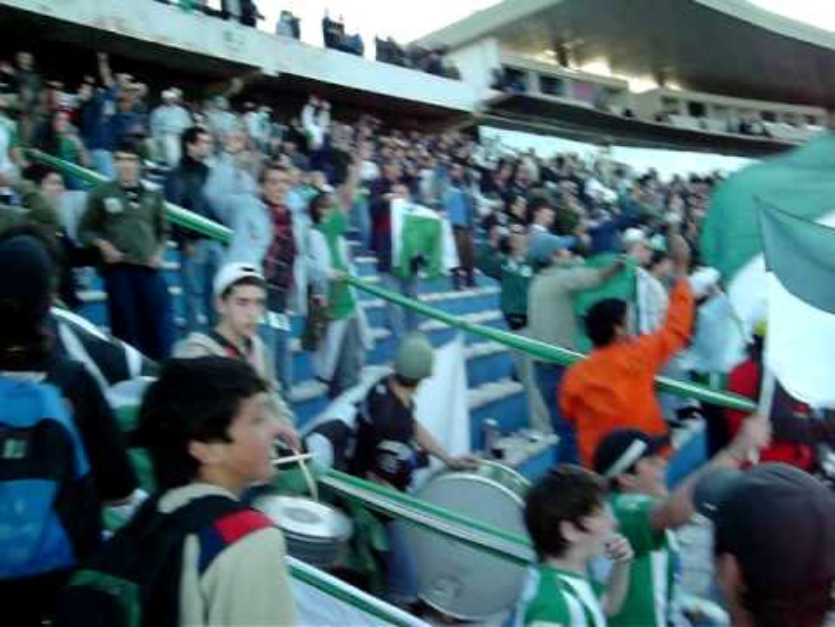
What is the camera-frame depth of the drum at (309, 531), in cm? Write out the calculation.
Edge pixels: (253, 503), (347, 545)
Actual span across the view ≈ 25.6 cm
Apparent span = sqrt((347 - 253)^2 + (545 - 503)^2) = 103 px
Focal length ≈ 950 px
Distance = focal length * actual span / apparent span = 950 * 25.6 / 103 = 236.1 cm
